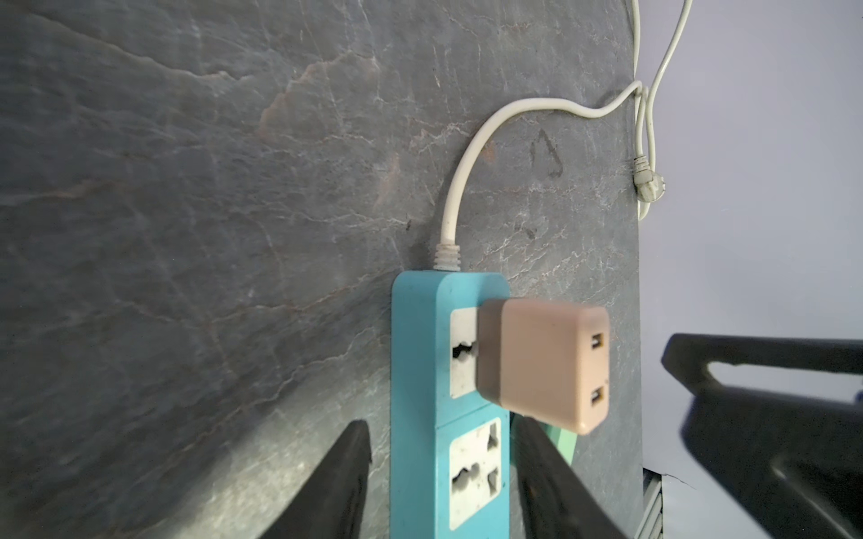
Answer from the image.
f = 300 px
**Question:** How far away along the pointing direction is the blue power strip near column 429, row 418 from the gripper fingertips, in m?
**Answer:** 0.02

